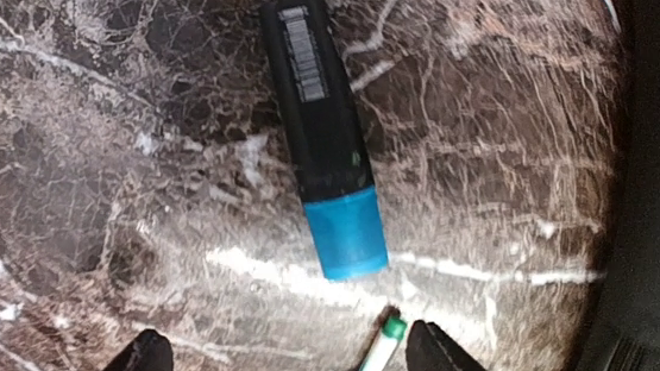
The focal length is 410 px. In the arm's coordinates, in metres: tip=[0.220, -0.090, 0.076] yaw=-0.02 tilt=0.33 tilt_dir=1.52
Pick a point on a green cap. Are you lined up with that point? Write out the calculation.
Green cap: at (395, 327)
Going straight down, the gripper lands at: (287, 251)
Error right in the picture ≈ 0.046 m
Error up in the picture ≈ -0.035 m
Picture right, in the arm's axes = (cos(yaw), sin(yaw)) = (cos(-0.02), sin(-0.02)) = (1.000, -0.020)
Picture up, in the arm's axes = (-sin(yaw), cos(yaw)) = (0.020, 1.000)
Move = error right · picture right + error up · picture up = 0.046 · (1.000, -0.020) + (-0.035) · (0.020, 1.000) = (0.045, -0.036) m
New position = tip + move = (0.220, -0.090) + (0.045, -0.036) = (0.265, -0.126) m
Length of the move = √(0.045² + (-0.036)²) = 0.058 m
Lined up (within 0.02 m)? 0.058 ≥ 0.02, so no
